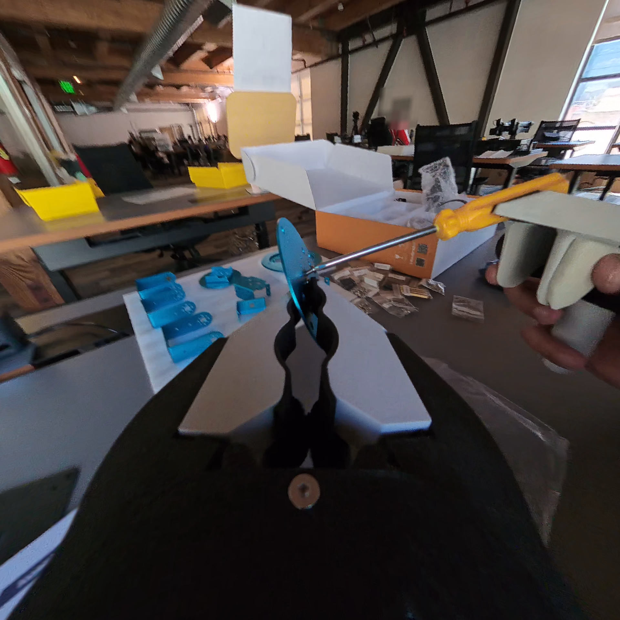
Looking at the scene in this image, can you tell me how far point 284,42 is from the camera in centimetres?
100.2

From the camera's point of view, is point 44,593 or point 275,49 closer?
point 44,593

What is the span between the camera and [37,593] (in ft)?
0.136

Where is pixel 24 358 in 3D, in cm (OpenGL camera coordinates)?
(-38.2, -6.5, -34.8)

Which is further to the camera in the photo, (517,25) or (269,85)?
(517,25)

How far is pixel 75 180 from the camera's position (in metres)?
3.247

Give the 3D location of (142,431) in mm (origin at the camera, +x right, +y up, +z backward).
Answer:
(-41, -30, -64)

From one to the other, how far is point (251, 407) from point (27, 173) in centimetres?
494.4

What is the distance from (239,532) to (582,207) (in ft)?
0.627

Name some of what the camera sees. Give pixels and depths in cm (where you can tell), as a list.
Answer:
- round blue metal disc [293,258]: 12.9 cm
- white foam sheet [147,355]: 33.6 cm
- open orange box [379,231]: 49.3 cm
- screwdriver [470,214]: 14.2 cm
- clear plastic bag [496,422]

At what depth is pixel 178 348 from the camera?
310mm

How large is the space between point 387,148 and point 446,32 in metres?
4.442

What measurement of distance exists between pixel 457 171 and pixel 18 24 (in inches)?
312.28

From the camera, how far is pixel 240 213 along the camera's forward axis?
4.196ft

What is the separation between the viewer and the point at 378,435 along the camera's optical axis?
2.52 inches

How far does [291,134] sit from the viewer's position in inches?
49.41

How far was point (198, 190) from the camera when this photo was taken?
4.663 feet

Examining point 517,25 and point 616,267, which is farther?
point 517,25
